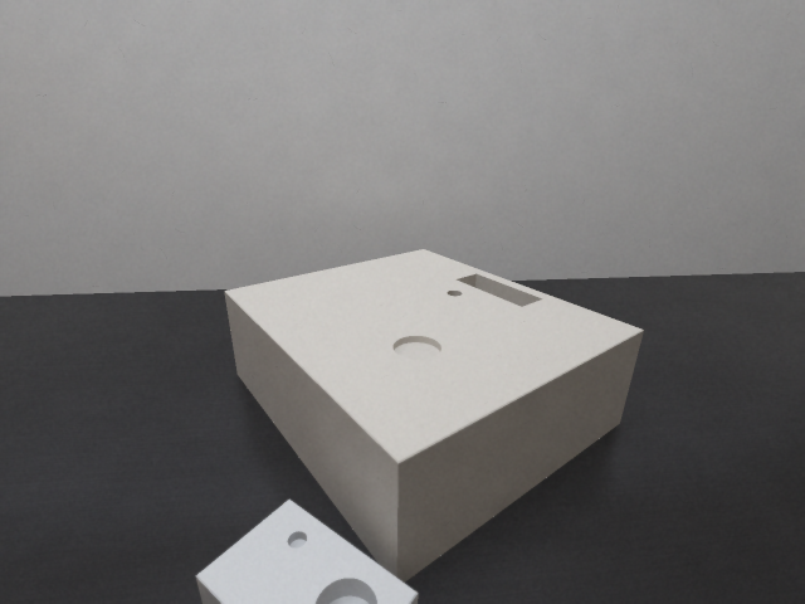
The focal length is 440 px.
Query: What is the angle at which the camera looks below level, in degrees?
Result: 23°
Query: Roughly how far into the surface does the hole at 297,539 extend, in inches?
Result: 0.2in
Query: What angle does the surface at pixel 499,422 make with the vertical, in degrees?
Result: 0°
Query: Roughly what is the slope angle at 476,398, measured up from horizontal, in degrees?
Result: 0°
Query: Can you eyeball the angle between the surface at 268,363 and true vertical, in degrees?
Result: 0°
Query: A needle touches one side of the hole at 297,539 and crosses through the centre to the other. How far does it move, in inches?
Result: 0.3in
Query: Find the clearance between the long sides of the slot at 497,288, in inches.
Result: 0.9in
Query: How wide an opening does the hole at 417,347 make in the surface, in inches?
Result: 1.0in
